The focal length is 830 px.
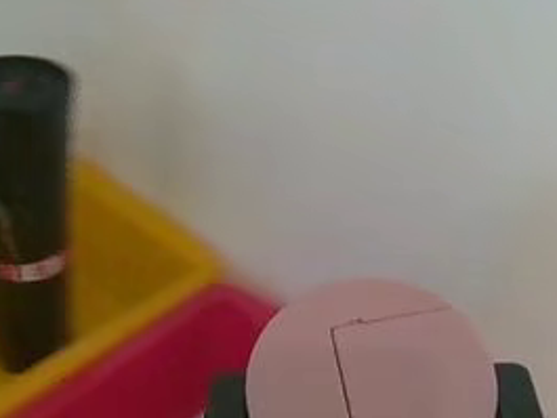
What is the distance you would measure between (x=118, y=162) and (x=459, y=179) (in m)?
0.219

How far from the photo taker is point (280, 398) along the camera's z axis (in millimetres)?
149

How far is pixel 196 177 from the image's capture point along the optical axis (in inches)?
16.99

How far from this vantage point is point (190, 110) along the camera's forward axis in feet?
1.359

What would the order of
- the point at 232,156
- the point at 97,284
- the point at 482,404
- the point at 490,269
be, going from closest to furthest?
the point at 482,404 → the point at 490,269 → the point at 232,156 → the point at 97,284

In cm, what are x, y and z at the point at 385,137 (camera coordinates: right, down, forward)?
(4.5, -3.0, 34.0)

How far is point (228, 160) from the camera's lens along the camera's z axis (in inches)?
16.22

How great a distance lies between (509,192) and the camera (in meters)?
0.310

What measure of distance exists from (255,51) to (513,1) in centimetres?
12.9

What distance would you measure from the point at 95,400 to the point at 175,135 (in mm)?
141

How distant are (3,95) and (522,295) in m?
0.226

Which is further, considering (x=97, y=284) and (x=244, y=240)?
(x=97, y=284)

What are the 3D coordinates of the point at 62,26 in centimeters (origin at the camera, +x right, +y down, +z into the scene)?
(-11.6, -9.9, 45.6)

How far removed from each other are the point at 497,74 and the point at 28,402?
224mm

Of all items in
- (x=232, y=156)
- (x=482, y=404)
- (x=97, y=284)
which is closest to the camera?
(x=482, y=404)

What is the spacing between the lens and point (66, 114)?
1.169ft

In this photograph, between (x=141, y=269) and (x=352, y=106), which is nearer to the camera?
(x=352, y=106)

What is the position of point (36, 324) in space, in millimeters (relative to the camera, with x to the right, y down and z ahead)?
(-118, 57, 414)

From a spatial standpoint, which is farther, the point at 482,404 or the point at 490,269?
the point at 490,269

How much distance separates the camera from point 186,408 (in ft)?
1.395

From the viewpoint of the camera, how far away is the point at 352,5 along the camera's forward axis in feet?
1.065

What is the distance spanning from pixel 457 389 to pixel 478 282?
19.5 cm

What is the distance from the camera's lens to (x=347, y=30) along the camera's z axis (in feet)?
1.087
